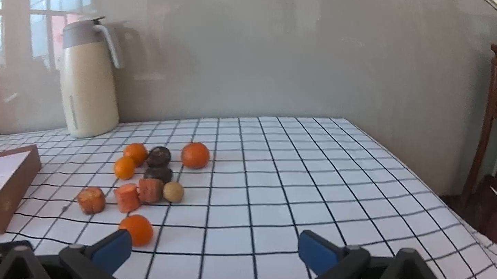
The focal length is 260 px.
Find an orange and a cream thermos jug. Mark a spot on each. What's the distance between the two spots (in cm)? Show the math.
Orange: pixel (139, 228), depth ≈ 23.4 cm
Cream thermos jug: pixel (90, 107), depth ≈ 51.1 cm
Gap across the image ≈ 28.7 cm
Depth gap = 51.1 − 23.4 = 27.7 cm
Total distance = √(gap across the image² + depth gap²) = √(28.7² + 27.7²) = 39.9 cm
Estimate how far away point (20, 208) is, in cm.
29.3
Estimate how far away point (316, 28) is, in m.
0.511
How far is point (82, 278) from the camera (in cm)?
6.3
